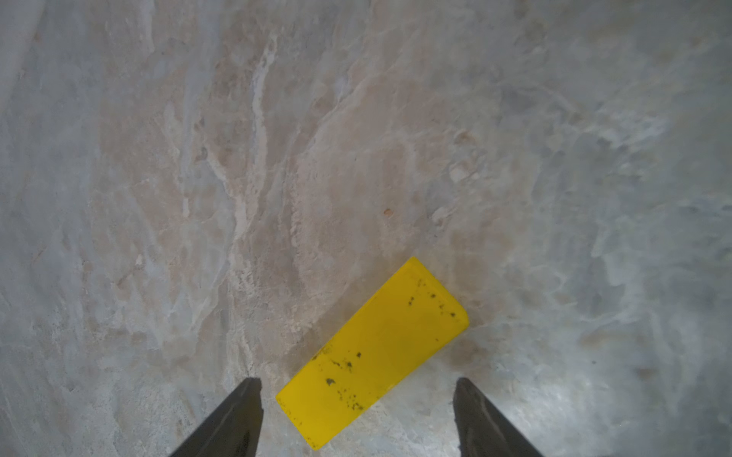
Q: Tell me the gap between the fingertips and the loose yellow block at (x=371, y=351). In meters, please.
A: 0.014 m.
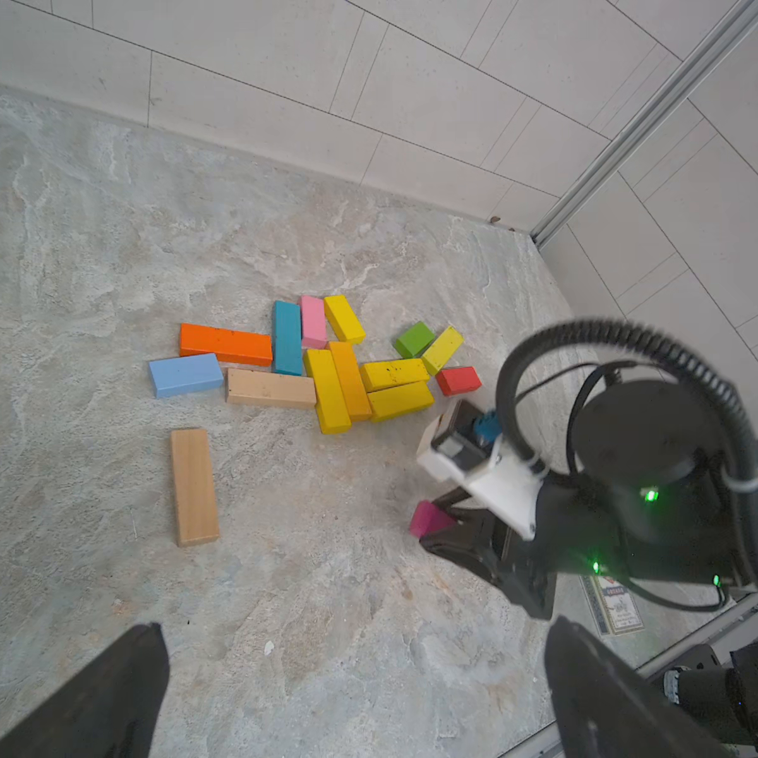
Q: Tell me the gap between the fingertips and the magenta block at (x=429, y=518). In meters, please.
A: 0.300 m.
